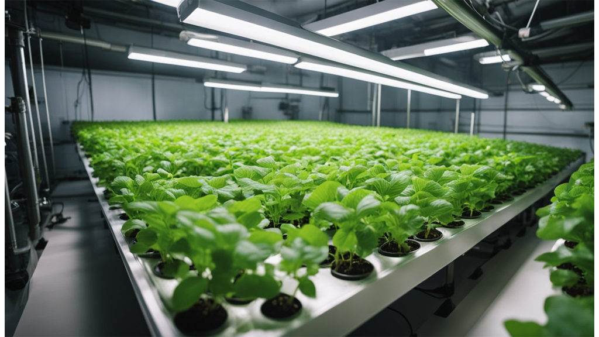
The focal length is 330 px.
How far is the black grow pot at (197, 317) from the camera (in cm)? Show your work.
Edges: (180, 331), (222, 306)
Physical size ~ 8.8 cm
Size in the image = sqrt((222 - 180)**2 + (331 - 306)**2) = 49 px
Depth = focal length * physical size / size in the image = 330 * 8.8 / 49 = 59.3 cm
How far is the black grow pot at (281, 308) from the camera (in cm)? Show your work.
Edges: (260, 306), (302, 306)
Physical size ~ 7.9 cm
Size in the image = 302 - 260 = 42 px
Depth = focal length * physical size / size in the image = 330 * 7.9 / 42 = 62.1 cm
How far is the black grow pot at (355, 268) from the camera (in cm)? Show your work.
Edges: (330, 268), (374, 268)
Physical size ~ 10.2 cm
Size in the image = 374 - 330 = 44 px
Depth = focal length * physical size / size in the image = 330 * 10.2 / 44 = 76.5 cm
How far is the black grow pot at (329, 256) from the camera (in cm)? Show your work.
Edges: (334, 245), (324, 268)
Physical size ~ 6.3 cm
Size in the image = sqrt((334 - 324)**2 + (268 - 245)**2) = 25 px
Depth = focal length * physical size / size in the image = 330 * 6.3 / 25 = 83.2 cm
